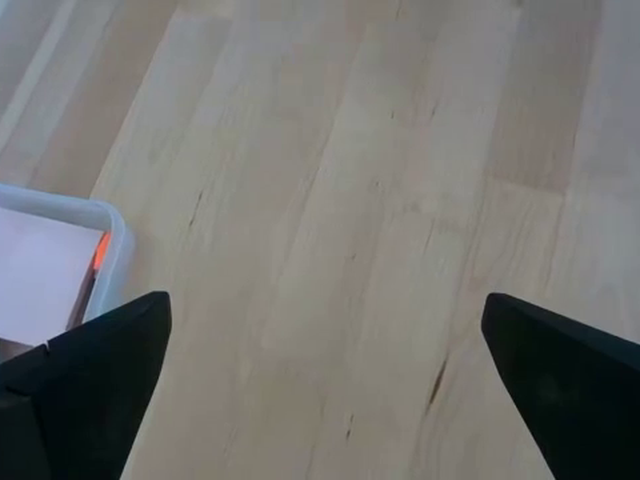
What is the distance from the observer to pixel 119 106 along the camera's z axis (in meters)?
0.293

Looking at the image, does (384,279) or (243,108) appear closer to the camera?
(384,279)

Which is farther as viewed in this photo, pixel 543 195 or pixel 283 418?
pixel 543 195

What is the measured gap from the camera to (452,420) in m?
0.229

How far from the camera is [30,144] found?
0.288 m

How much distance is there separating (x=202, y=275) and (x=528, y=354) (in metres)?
0.201

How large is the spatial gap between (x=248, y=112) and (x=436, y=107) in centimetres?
12.1

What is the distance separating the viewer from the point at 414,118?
279 millimetres

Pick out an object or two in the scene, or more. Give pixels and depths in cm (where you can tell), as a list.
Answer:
- pink square notepad (23, 272): 24.8 cm
- clear plastic box (115, 228)

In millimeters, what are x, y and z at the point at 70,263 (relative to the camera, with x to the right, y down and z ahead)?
(-153, 14, 251)

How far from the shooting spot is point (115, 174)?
0.915ft

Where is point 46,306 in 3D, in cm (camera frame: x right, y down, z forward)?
(-16.3, 3.9, 24.3)

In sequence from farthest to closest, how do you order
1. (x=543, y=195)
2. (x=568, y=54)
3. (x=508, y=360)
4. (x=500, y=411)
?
(x=568, y=54) > (x=543, y=195) > (x=500, y=411) > (x=508, y=360)

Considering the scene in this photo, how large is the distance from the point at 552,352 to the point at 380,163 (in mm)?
198

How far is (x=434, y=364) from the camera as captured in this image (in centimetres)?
23.7

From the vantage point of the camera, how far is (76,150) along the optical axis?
286 millimetres

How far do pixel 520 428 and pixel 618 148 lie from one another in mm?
171

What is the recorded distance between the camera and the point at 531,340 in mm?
92
